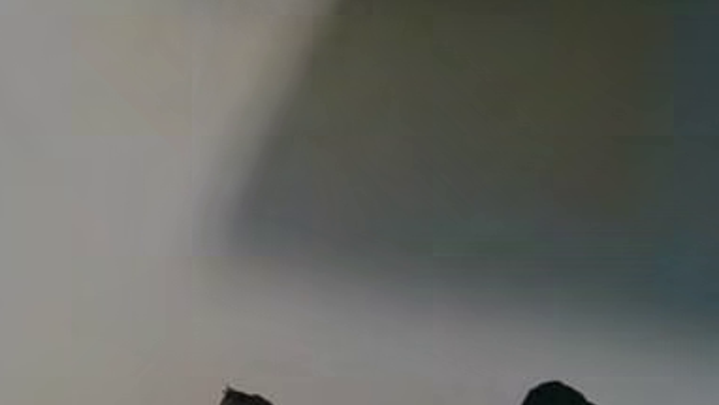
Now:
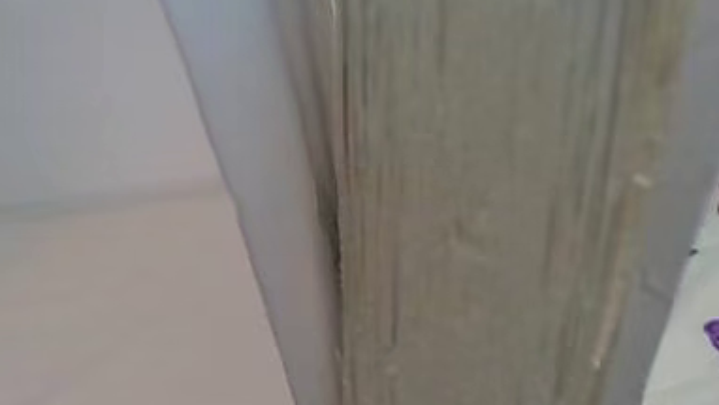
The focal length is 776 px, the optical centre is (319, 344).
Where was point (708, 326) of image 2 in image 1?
out of view
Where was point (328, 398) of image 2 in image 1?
moved
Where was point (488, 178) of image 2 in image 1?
out of view
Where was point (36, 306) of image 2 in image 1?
out of view
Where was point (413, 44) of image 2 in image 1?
out of view
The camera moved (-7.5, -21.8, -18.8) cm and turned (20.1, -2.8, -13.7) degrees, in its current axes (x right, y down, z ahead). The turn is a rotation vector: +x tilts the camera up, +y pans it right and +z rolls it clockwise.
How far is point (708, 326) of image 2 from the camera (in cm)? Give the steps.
Same point in image 1: out of view, so can't triangulate
Depth by eye ≈ 57.6 cm
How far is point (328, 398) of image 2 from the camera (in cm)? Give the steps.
Same point in image 1: it moved, so can't triangulate
Depth by eye ≈ 6.2 cm
